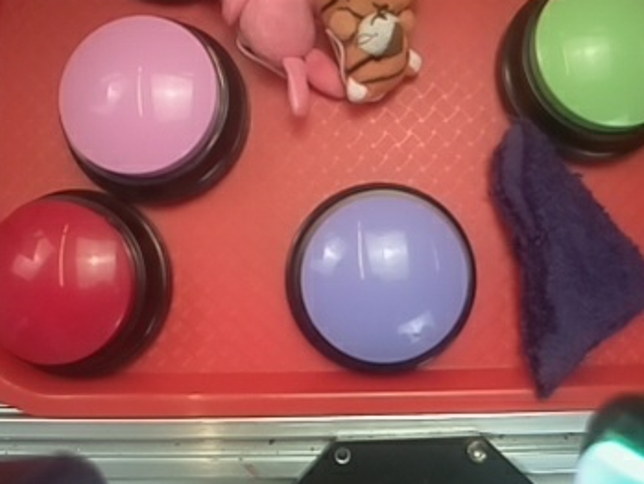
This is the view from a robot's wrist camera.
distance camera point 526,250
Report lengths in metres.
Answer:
0.274 m
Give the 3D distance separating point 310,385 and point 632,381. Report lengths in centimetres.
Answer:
15.2 cm
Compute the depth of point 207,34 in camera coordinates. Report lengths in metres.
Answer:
0.292 m
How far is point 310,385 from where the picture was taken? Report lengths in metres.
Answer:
0.279 m
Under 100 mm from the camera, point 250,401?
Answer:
nope
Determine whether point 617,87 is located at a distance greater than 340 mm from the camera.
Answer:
nope
